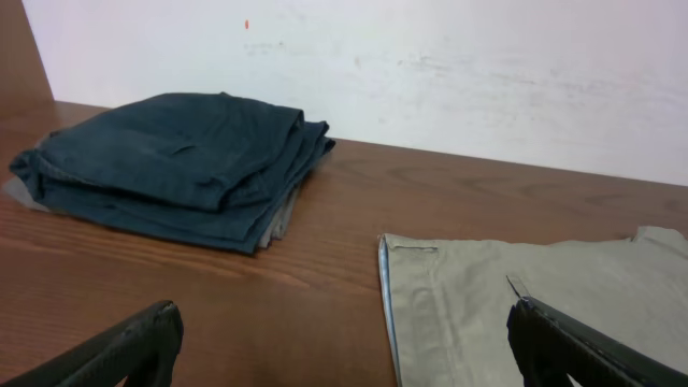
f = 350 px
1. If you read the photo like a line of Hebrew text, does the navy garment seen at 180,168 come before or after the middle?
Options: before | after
after
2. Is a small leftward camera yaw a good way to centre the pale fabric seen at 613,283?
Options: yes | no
no
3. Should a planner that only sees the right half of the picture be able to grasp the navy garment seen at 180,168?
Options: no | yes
no
